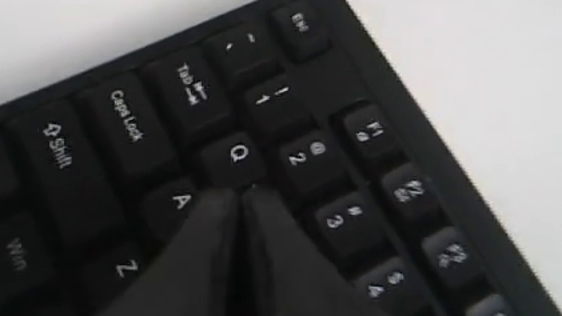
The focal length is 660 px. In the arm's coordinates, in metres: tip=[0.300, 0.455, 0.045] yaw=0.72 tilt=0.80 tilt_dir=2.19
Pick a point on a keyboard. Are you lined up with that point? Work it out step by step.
Keyboard: at (24, 212)
Spot straight below the gripper: (206, 309)
Gap right in the image: about -0.047 m
Gap up in the image: about 0.020 m
Image right, in the arm's axes = (cos(yaw), sin(yaw)) = (cos(0.72), sin(0.72)) = (0.752, 0.659)
Image up, in the arm's axes = (-sin(yaw), cos(yaw)) = (-0.659, 0.752)
Move = gap right * image right + gap up * image up = -0.047 * (0.752, 0.659) + 0.020 * (-0.659, 0.752) = (-0.049, -0.016) m
Target = tip + move = (0.300, 0.455) + (-0.049, -0.016) = (0.251, 0.439) m
Distance to move = sqrt((-0.049)^2 + (-0.016)^2) = 0.052 m
Lined up (within 0.02 m)? 0.052 >= 0.02, so no
